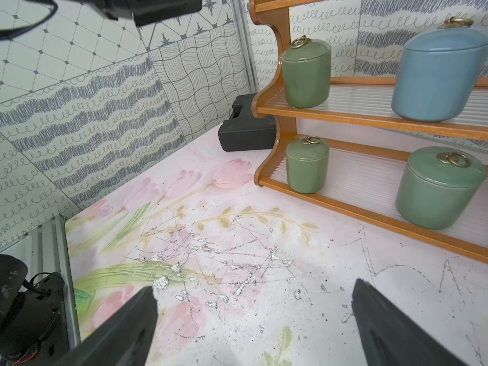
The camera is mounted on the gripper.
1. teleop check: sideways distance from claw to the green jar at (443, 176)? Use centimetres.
Something like 23.6 cm to the right.
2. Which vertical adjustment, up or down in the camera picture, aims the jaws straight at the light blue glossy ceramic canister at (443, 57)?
Shift up, then it points at the light blue glossy ceramic canister at (443, 57).
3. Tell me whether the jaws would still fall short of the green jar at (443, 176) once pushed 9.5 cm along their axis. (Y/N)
Y
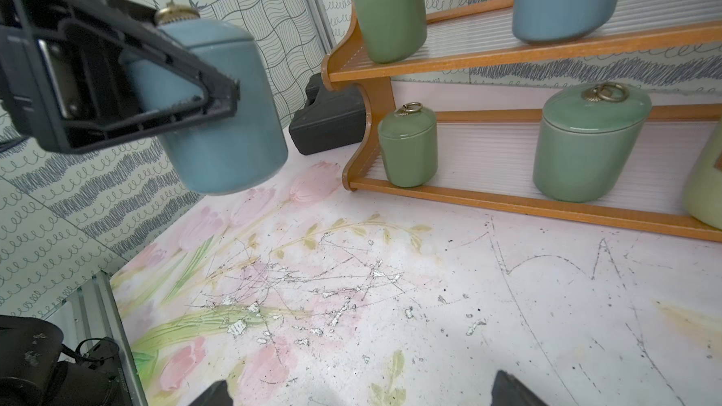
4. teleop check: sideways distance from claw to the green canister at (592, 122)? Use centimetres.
Something like 20.3 cm to the right.
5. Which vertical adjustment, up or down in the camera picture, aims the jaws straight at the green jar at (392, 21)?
Shift up, then it points at the green jar at (392, 21).
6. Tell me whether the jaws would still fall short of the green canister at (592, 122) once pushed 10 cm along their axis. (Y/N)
Y
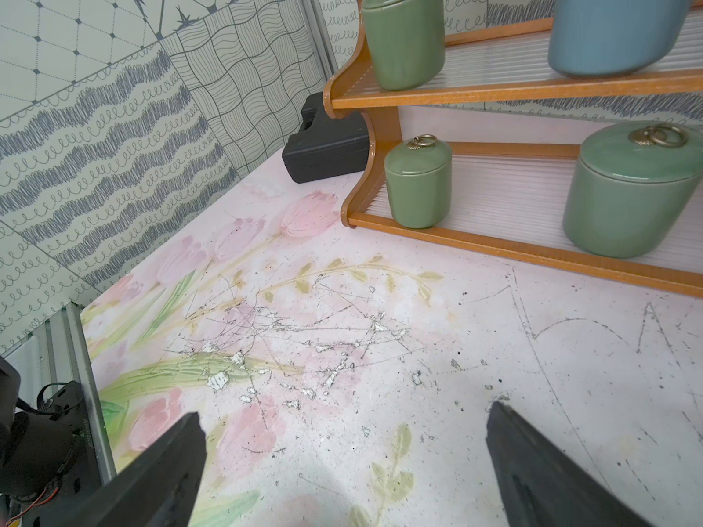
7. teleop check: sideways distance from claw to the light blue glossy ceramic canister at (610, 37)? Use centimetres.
Something like 17.5 cm to the right.
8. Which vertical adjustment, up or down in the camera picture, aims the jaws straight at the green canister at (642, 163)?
Shift up, then it points at the green canister at (642, 163).
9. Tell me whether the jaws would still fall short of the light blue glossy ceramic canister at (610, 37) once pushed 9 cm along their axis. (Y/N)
Y
